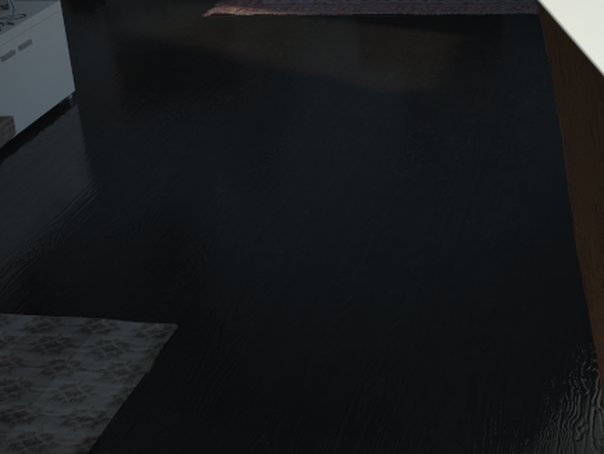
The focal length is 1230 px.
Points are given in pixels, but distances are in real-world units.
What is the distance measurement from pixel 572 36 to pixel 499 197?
161 inches

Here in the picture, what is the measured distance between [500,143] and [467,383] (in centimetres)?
201

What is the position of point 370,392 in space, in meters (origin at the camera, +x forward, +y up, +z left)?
(3.61, -0.49, -0.20)

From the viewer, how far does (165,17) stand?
7.88m

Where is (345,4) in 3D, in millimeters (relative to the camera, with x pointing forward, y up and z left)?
(7843, 1406, -276)

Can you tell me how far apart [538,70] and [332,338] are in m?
2.89

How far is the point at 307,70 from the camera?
261 inches

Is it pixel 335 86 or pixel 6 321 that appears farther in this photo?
pixel 335 86

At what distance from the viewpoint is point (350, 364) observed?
377 cm

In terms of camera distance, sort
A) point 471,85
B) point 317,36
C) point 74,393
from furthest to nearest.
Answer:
1. point 317,36
2. point 471,85
3. point 74,393

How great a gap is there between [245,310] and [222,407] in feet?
1.98

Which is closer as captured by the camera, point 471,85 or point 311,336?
point 311,336

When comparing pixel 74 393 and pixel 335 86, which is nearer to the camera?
pixel 74 393

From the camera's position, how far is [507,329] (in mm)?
3883

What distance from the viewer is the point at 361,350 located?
3841 mm

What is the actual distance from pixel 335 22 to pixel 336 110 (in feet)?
5.35

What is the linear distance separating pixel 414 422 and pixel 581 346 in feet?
2.13

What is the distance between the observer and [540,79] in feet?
20.2

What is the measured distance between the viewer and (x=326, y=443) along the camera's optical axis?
3388 millimetres

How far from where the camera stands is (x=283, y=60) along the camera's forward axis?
6.82 meters

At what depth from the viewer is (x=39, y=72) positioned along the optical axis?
6.09m

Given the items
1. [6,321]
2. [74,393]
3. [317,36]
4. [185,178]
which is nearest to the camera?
[74,393]

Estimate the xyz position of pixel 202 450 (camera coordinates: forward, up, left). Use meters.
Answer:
(3.41, -0.62, 0.28)
